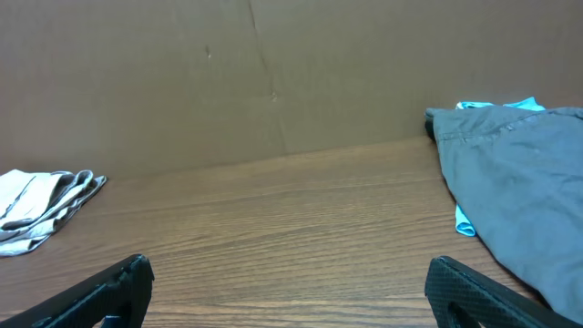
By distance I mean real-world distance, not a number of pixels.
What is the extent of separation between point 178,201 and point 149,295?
48.9 cm

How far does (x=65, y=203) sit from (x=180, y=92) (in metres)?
0.33

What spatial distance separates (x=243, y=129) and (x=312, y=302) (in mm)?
408

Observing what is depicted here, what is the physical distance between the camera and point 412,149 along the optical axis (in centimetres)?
55.5

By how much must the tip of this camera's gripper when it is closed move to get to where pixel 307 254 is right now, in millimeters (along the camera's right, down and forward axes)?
(23, 78, 270)

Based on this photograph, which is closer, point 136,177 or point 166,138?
point 166,138

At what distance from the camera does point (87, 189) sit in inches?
25.80

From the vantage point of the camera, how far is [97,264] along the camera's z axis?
430 mm

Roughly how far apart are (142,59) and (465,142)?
1.952 feet

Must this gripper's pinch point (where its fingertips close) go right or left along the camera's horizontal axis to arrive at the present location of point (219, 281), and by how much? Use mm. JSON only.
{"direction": "left", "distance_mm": 83}

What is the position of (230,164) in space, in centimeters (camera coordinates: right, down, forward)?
(-13.3, 0.4, 67.0)

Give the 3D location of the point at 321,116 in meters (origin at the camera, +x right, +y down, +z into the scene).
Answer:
(0.065, -0.094, 0.599)

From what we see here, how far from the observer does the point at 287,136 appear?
0.62 metres

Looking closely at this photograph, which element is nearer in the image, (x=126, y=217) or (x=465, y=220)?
(x=465, y=220)

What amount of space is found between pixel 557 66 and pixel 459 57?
0.571 feet

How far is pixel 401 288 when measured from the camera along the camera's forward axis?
294 millimetres

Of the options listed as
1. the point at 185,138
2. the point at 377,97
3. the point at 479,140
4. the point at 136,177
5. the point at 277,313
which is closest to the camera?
the point at 277,313

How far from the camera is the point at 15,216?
22.94 inches

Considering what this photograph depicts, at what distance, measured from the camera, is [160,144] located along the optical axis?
0.66 m

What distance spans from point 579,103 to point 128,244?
84.1cm

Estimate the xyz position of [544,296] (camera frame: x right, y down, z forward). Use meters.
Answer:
(0.210, 0.110, 0.240)

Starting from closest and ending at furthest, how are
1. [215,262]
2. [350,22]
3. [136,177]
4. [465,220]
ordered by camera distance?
[465,220] → [215,262] → [350,22] → [136,177]

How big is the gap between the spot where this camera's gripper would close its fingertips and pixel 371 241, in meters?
0.29

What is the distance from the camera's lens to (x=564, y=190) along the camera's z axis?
308 millimetres

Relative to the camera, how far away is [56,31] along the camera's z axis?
56.0 centimetres

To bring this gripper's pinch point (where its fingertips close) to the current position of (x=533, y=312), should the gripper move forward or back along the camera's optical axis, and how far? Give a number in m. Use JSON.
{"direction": "back", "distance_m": 0.036}

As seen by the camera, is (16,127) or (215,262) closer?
(215,262)
